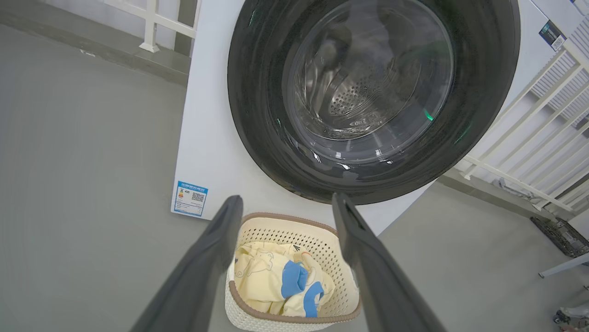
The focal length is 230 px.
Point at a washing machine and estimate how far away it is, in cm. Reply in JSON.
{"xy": [348, 91], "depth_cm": 44.3}
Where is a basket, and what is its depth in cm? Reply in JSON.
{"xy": [268, 227], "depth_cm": 54.0}
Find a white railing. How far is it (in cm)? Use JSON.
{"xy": [148, 14], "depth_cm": 94.1}
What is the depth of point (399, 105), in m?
0.454
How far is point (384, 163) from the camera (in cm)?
47.8
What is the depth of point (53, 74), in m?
0.770
